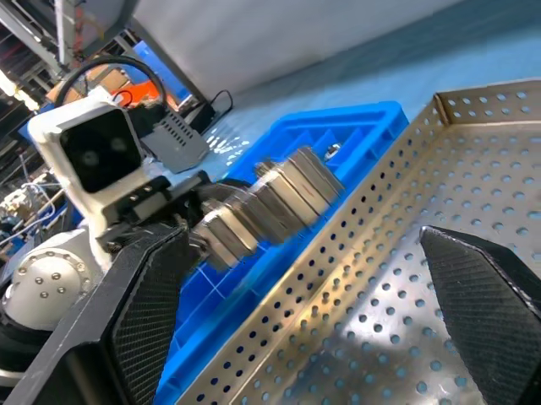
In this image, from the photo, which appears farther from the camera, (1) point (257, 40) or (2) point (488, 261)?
(1) point (257, 40)

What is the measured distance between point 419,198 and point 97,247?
254 millimetres

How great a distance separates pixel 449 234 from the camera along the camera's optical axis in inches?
3.52

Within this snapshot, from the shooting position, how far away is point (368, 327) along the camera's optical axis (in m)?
0.23

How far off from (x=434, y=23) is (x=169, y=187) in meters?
0.53

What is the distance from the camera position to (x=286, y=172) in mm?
147

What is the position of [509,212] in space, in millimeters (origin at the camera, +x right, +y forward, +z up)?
(168, 232, -5)

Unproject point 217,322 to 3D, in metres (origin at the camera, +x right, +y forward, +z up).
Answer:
(-0.039, 0.248, -0.088)

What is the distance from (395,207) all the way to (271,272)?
0.13 metres

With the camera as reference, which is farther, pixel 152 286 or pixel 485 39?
pixel 485 39

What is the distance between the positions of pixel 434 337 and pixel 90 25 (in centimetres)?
100.8

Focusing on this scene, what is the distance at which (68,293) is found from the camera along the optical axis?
24.6cm

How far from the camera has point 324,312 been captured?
0.27 metres

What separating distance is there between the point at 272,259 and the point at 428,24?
0.49m

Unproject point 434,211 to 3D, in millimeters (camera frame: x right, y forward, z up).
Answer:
(134, 270, -5)

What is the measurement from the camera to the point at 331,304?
26.7 centimetres

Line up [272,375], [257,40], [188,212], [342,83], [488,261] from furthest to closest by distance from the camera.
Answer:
[257,40]
[342,83]
[272,375]
[188,212]
[488,261]

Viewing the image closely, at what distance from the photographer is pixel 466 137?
305 mm

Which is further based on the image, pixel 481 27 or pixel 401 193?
pixel 481 27

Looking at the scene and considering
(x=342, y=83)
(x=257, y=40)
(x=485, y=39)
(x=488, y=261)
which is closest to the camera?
(x=488, y=261)

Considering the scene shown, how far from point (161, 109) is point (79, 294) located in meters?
0.15

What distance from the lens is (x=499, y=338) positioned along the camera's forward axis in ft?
0.23

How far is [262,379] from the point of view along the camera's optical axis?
256mm
